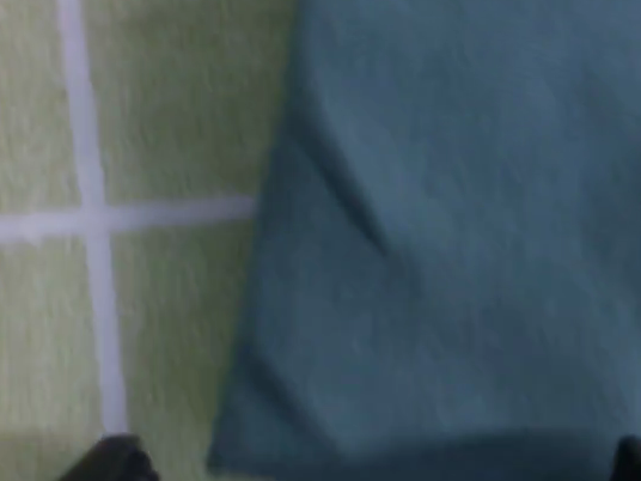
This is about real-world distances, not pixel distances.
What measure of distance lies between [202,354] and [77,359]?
0.045ft

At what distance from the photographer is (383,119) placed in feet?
0.396

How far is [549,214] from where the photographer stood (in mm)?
121

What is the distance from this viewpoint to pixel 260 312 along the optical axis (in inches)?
4.78

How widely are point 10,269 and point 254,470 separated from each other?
0.035 metres

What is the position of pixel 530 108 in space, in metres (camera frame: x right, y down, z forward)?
(0.024, -0.015, 0.122)

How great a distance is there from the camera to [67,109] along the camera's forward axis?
12.1 centimetres

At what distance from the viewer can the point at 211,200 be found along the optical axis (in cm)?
12.2

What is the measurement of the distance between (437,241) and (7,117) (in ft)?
0.162

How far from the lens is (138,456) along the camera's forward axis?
0.108 metres

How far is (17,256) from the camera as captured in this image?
0.121 m

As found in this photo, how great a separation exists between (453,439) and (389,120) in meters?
0.037

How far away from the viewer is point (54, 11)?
12.1 cm

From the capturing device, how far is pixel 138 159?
12.1 centimetres

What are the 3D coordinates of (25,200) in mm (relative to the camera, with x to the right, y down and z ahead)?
(-32, -4, 121)

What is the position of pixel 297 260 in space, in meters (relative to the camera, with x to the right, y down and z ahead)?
(-0.003, 0.002, 0.121)
